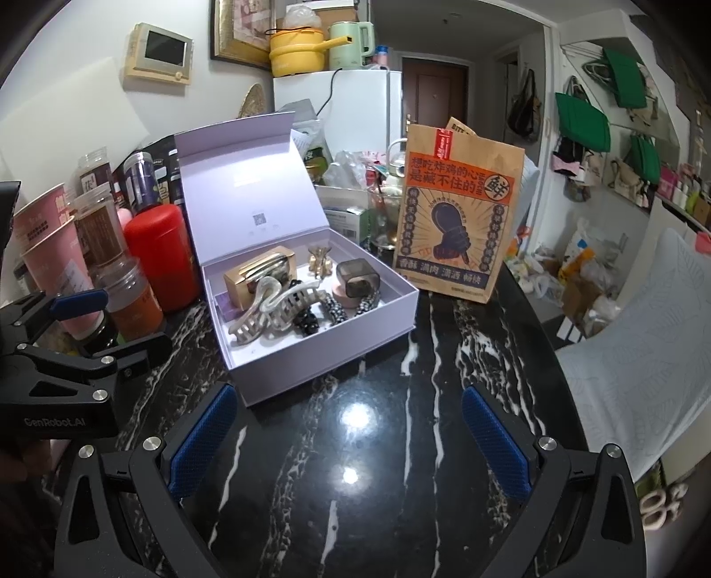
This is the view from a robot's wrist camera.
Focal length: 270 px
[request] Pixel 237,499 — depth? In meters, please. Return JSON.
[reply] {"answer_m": 0.174}
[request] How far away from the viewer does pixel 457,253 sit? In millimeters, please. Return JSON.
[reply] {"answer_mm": 346}
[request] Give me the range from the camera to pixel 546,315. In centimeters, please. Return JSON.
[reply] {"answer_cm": 141.0}
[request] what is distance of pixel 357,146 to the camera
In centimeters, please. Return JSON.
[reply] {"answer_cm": 94.9}
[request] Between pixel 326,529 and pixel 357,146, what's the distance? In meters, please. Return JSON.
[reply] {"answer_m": 1.118}
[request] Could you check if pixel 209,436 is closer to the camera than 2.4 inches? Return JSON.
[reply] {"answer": false}
